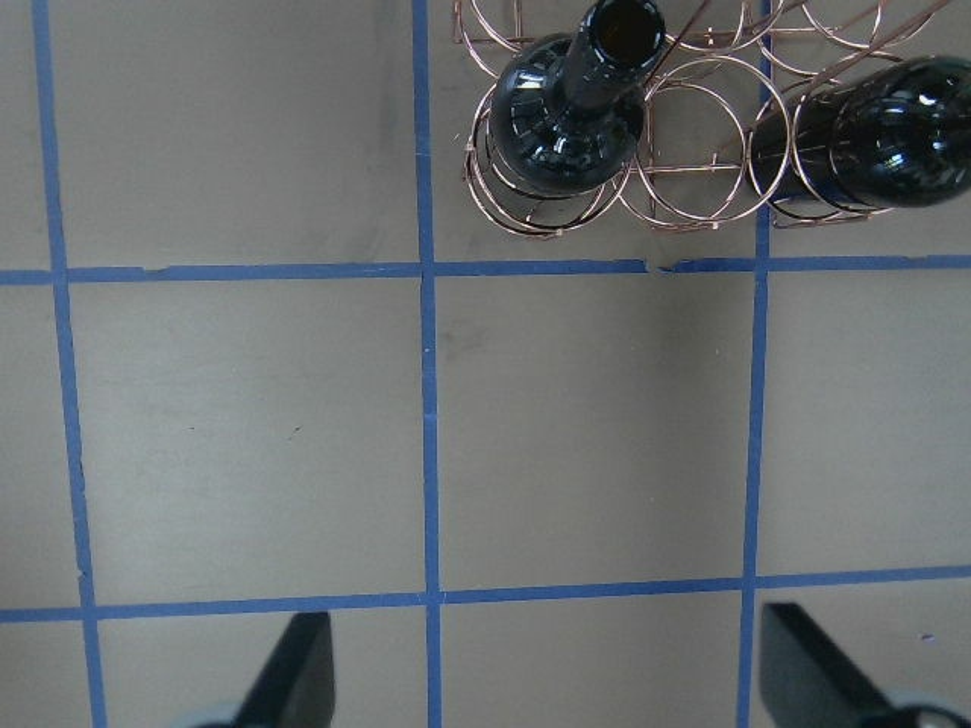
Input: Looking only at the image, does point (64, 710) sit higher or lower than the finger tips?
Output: In the image, point (64, 710) appears lower than the finger tips.
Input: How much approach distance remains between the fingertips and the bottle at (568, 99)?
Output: 0.132 metres or so.
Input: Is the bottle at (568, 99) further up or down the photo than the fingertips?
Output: In the photo, the bottle at (568, 99) appears further up.
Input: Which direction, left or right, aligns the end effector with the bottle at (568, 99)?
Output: Right, judging by the image.
